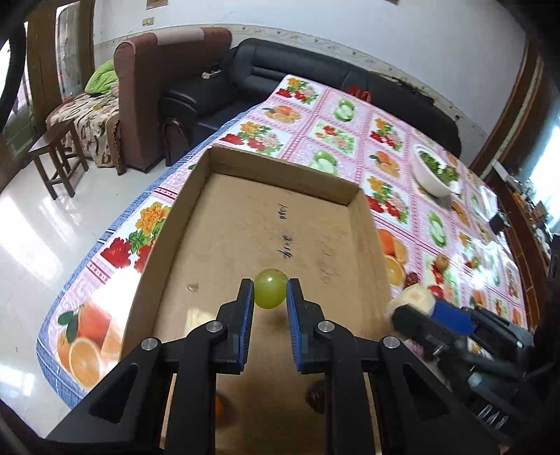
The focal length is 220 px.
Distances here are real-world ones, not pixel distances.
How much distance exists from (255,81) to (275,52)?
279 mm

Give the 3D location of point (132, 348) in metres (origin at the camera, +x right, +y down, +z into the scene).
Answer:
(-0.094, 0.081, 0.109)

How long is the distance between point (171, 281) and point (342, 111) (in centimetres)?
49.9

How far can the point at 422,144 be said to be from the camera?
17.38 inches

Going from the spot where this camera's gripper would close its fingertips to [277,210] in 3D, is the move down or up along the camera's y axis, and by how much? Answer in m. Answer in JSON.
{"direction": "up", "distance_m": 0.057}

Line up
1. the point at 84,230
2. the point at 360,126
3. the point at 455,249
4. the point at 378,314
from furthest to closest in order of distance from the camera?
the point at 84,230 > the point at 360,126 > the point at 455,249 > the point at 378,314

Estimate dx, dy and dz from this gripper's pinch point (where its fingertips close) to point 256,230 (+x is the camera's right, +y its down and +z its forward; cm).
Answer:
(-1.3, -3.4, 9.3)

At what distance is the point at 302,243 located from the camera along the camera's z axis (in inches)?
8.94

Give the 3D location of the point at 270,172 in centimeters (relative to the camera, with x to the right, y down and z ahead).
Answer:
(0.2, -7.0, 25.8)

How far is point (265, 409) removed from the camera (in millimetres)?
123

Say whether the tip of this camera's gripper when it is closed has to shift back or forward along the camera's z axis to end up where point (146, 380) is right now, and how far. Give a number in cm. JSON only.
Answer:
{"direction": "back", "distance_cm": 8.2}

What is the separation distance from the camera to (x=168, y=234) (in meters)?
0.171

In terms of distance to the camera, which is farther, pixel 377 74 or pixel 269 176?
pixel 377 74

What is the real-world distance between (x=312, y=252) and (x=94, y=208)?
144.0 centimetres

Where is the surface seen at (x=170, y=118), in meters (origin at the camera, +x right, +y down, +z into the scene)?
(-0.600, -0.674, 1.083)

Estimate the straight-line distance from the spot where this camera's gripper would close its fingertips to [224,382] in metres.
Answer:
0.087

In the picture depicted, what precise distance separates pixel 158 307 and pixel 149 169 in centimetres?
145.8

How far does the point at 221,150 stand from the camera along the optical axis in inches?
9.43

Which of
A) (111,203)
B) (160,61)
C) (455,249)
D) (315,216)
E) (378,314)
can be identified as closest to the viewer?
(378,314)

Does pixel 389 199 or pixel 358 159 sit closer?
pixel 389 199

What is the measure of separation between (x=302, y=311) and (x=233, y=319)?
0.099 feet

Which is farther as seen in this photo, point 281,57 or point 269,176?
point 281,57

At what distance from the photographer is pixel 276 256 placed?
0.690ft

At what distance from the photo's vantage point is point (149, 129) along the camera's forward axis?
107.8 centimetres

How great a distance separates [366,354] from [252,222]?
18.1 cm

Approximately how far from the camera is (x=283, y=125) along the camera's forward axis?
1.240 feet

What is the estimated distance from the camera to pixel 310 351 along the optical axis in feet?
0.223
